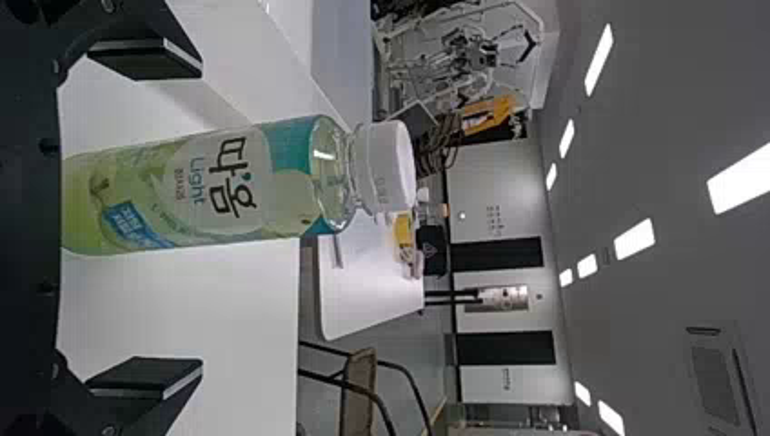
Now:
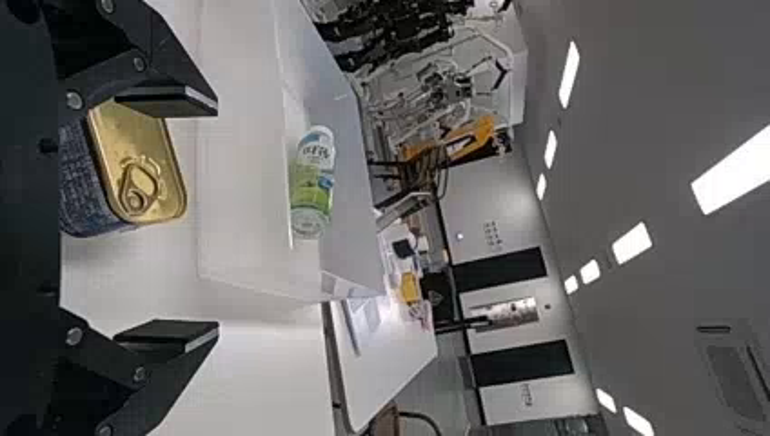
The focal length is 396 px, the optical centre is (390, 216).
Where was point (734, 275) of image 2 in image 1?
[734, 279]
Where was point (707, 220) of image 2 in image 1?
[717, 221]
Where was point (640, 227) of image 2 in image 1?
[645, 224]
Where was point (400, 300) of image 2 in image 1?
[392, 240]
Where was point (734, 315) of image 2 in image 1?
[727, 319]
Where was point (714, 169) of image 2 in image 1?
[732, 169]
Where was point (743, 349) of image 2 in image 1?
[729, 352]
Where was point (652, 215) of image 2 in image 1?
[659, 212]
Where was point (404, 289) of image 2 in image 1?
[398, 230]
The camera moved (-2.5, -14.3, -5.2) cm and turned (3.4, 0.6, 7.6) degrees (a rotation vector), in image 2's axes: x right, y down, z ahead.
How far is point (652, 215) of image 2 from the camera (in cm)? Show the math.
In image 1: (659, 212)
Lens distortion: small
With the camera's turn undone = (659, 212) rotated by (-3.4, -0.6, -7.6) degrees = (651, 200)
Shift in y = 200 - 215 = -15 px
Pixels from centre = 200 - 216 = -16 px
Depth = (focal length * move down - pixels from centre * move ahead) / shift = (396 * (-14.3) - (-16) * (-5.2)) / (-15) = (-5662.8 - 83.2) / (-15) = -5746 / (-15) = 383.1 cm
